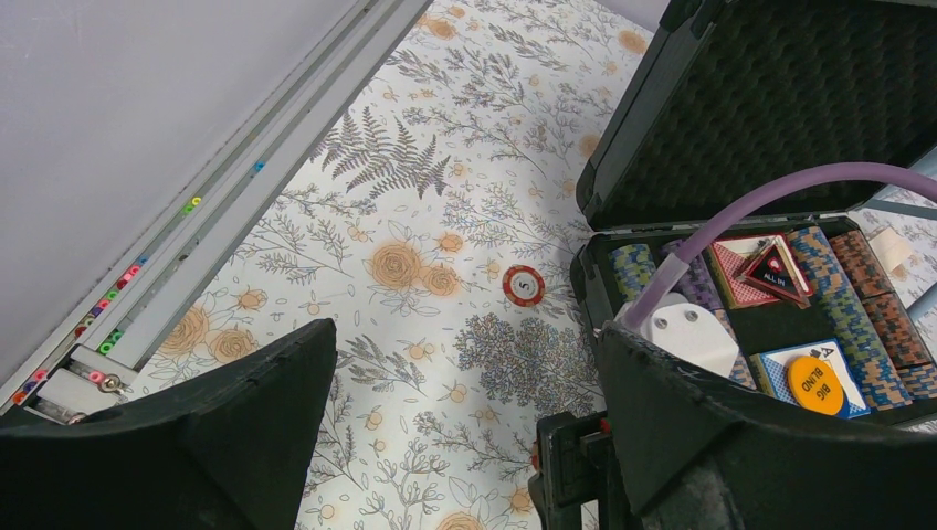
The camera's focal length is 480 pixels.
Query: Determine the physical width of the red chip at x=525, y=287. Tell me briefly.
Result: Maybe 3.9 cm.
Query: Find the distance between the floral cloth at x=428, y=201 and the camera. Tell me briefly.
Result: 44.5 cm or so.
Query: depth of the red chip at x=525, y=287
Tell me briefly.
Result: I'd estimate 43.4 cm.
Query: How far from the red chip at x=525, y=287 is the floral cloth at x=428, y=201? Tell me briefly.
Result: Around 12.1 cm.
